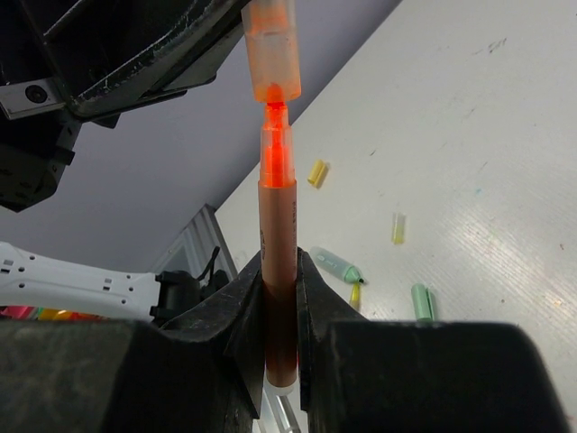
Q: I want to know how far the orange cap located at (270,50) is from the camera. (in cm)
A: 8.2
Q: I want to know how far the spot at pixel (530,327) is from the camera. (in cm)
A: 32.9
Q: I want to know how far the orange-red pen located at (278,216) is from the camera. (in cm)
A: 9.8
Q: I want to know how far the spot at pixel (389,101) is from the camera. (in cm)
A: 56.6
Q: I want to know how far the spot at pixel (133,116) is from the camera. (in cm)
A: 62.8
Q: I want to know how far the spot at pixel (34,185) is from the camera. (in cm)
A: 22.9
